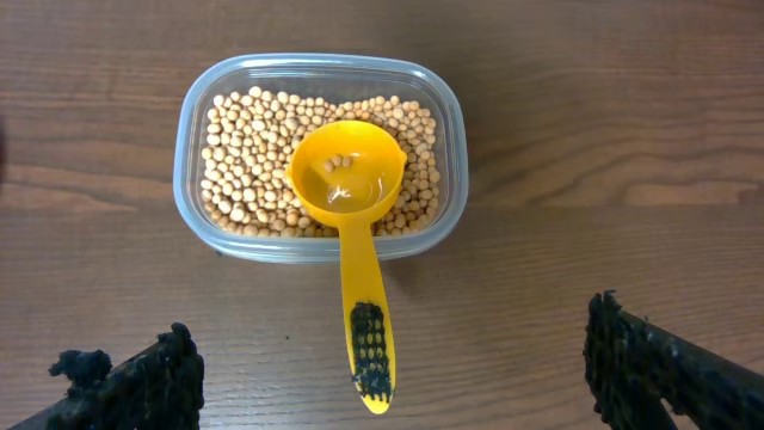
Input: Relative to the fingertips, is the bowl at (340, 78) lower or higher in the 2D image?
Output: Higher.
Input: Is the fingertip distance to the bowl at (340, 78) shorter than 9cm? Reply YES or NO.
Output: NO.
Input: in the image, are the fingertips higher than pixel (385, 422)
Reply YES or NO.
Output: YES.
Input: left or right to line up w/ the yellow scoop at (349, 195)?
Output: Left.
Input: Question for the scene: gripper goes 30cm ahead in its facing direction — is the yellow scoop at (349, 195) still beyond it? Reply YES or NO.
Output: NO.
